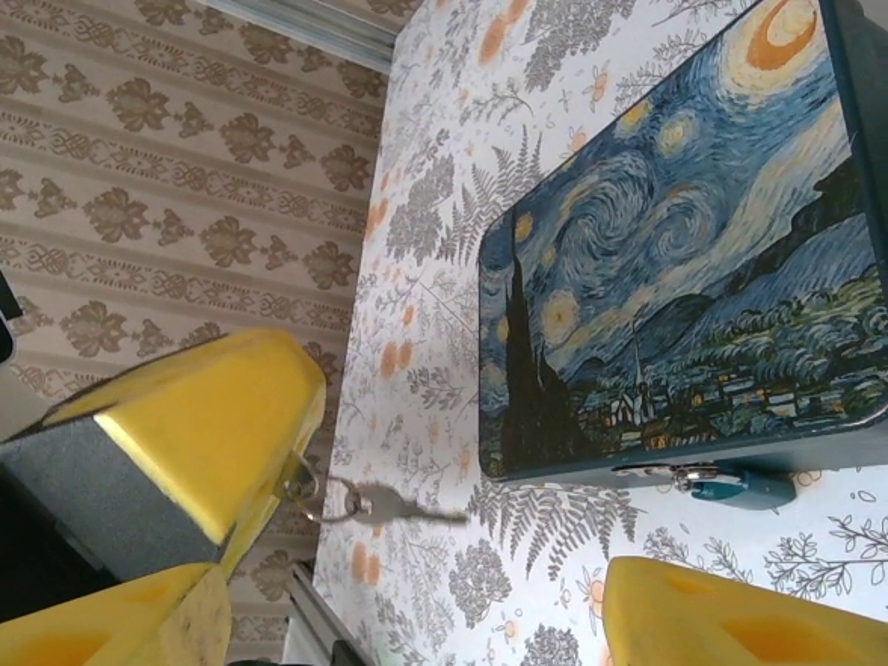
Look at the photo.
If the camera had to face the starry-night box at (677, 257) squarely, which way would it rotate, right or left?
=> right
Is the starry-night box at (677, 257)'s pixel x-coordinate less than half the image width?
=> no
